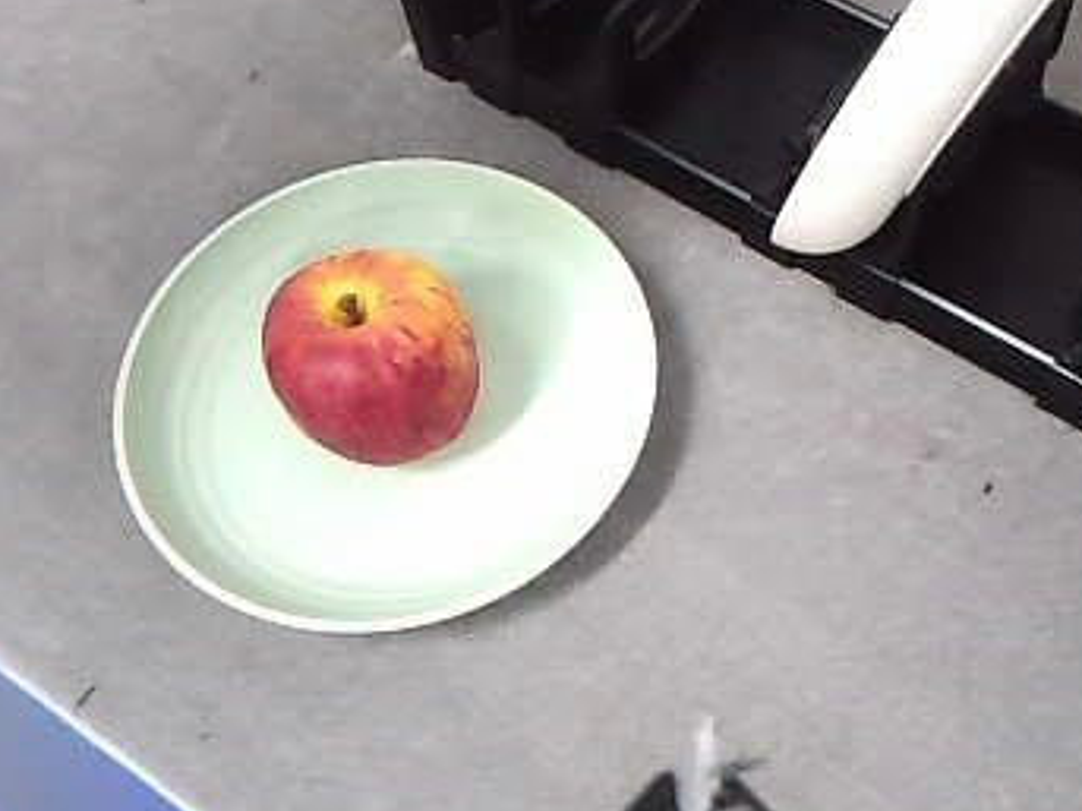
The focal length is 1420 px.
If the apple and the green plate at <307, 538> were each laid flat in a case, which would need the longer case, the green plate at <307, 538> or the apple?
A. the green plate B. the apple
A. the green plate
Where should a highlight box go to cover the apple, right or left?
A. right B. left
B. left
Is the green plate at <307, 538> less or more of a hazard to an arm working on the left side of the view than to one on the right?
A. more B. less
A. more
